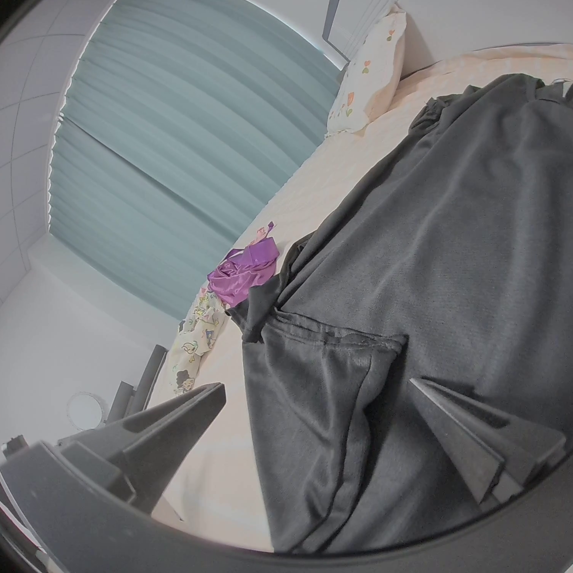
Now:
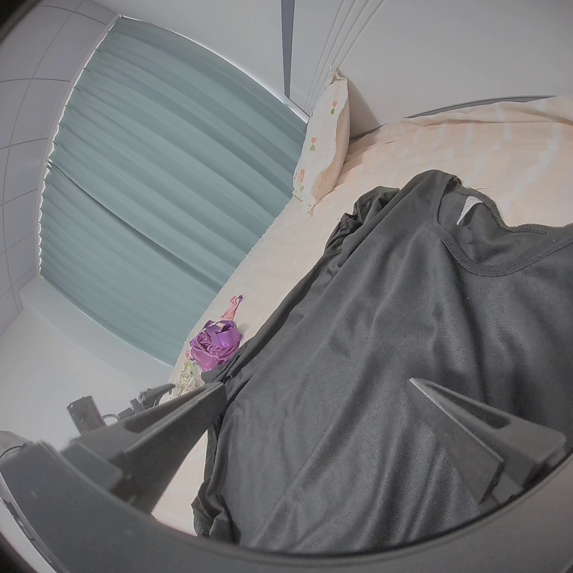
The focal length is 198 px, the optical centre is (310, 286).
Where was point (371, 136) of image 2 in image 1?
[425, 72]
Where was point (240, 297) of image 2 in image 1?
[270, 225]
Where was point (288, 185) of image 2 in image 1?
[316, 132]
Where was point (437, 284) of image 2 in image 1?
[570, 126]
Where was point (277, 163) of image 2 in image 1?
[306, 109]
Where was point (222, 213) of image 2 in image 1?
[244, 159]
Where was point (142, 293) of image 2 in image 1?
[154, 246]
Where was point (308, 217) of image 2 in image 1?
[358, 138]
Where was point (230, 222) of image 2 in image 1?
[252, 169]
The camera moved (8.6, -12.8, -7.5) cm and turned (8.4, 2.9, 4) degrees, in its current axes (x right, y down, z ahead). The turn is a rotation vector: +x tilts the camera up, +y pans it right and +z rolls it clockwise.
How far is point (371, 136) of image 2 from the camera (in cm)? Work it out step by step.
Match in image 1: (425, 72)
Lens distortion: too large to triangulate
Depth ≈ 53.8 cm
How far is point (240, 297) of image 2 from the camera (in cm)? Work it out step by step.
Match in image 1: (270, 225)
Lens distortion: small
Without the rotation = (270, 225) rotated by (-8.4, -2.9, -4) degrees = (258, 258)
Parallax in y = 258 - 297 = -39 px
Pixels from centre = 258 - 286 = -28 px
Depth = (focal length · move down - pixels from centre · move ahead) / parallax = (198 · (-12.8) - (-28) · (-7.5)) / (-39) = (-2534.4 - 210) / (-39) = -2744.4 / (-39) = 70.4 cm
